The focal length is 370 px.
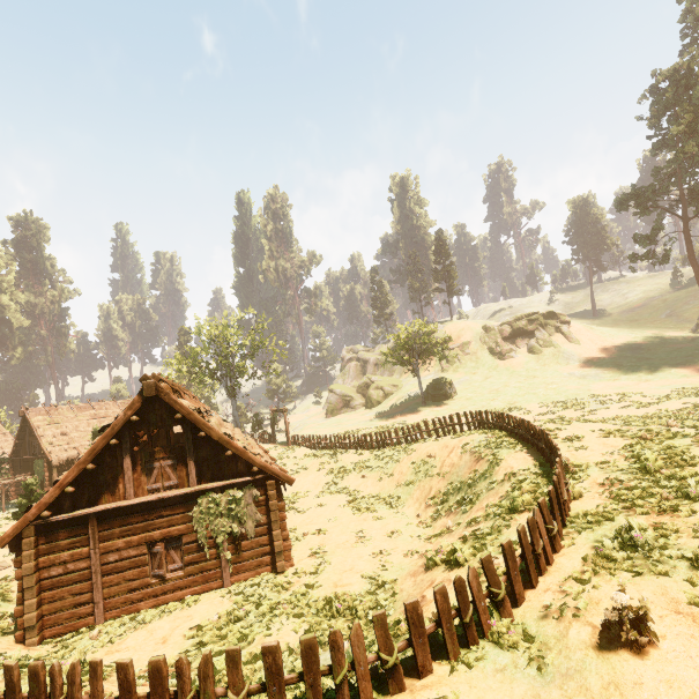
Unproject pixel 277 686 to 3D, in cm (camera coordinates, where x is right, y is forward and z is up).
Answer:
(-112, 574, -532)

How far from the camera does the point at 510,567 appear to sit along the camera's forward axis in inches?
286

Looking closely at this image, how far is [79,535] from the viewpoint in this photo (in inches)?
484

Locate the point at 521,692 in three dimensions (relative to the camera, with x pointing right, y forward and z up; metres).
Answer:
(2.59, 5.46, -5.18)

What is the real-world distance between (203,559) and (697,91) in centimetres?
5604

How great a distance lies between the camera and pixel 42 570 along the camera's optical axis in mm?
11867

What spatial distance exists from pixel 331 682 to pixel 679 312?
74.4 m

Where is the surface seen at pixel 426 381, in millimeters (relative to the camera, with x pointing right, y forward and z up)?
(11427, 54273, -4892)

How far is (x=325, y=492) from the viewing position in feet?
79.1

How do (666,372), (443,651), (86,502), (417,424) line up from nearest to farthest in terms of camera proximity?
1. (443,651)
2. (86,502)
3. (417,424)
4. (666,372)

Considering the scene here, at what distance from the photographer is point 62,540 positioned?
12151mm

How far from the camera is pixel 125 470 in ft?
43.2

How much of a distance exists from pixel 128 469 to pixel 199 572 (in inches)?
176

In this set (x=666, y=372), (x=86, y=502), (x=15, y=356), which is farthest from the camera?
(x=15, y=356)

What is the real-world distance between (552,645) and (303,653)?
163 inches

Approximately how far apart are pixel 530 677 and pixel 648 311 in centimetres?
7867

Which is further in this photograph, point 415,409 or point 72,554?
point 415,409

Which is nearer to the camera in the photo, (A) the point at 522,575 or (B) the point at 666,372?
(A) the point at 522,575

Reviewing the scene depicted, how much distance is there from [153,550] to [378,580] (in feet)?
25.9

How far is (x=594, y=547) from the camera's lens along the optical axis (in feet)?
26.8

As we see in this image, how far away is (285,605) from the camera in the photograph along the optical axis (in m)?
11.3

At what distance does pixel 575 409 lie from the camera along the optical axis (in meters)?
30.8

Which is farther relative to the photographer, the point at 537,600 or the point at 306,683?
the point at 537,600
